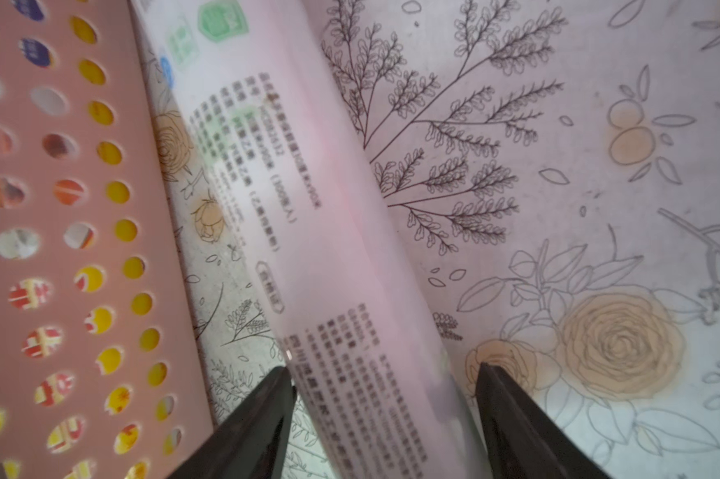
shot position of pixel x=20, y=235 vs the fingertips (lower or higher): higher
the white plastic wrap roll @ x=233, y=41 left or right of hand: left
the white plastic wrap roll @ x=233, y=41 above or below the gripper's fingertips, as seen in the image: above
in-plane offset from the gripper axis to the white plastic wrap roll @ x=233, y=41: 4 centimetres to the left, then 10 centimetres up
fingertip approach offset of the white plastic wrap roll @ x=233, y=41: 3 centimetres
